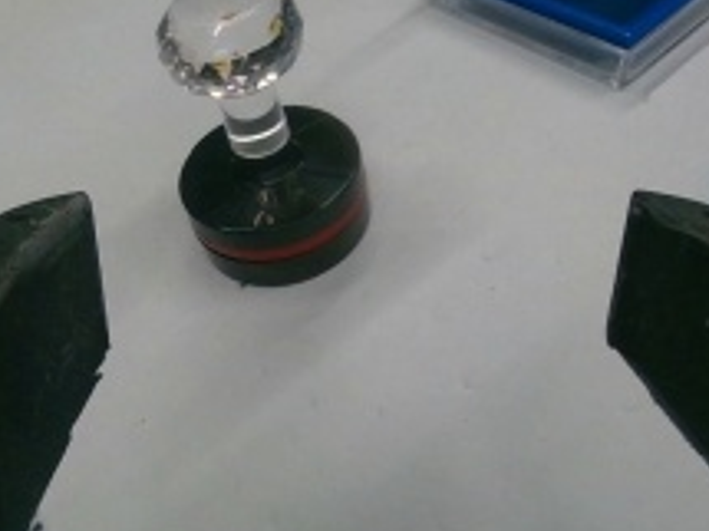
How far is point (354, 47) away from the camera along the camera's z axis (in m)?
0.27

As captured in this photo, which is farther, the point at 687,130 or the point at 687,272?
the point at 687,130

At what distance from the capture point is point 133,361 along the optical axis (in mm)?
196

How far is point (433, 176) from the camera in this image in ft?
0.73

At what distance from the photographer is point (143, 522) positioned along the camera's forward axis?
0.544 feet

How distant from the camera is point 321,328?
0.19 m

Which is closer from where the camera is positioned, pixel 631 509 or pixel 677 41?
pixel 631 509

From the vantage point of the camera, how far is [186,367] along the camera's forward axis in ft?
0.63

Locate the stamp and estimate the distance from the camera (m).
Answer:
[265, 166], 0.197 m

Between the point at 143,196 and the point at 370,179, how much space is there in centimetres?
7.7

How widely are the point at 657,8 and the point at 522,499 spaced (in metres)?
0.16

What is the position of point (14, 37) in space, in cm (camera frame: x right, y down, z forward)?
(-15.4, -10.3, 31.9)

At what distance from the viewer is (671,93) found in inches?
8.94

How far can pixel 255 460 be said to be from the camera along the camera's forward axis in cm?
17.2

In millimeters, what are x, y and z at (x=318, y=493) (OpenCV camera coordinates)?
(-9, 53, 164)

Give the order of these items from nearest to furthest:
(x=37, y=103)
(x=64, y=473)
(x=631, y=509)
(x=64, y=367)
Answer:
(x=64, y=367) → (x=631, y=509) → (x=64, y=473) → (x=37, y=103)

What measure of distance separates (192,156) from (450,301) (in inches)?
3.36

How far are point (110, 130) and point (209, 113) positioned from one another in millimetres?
38
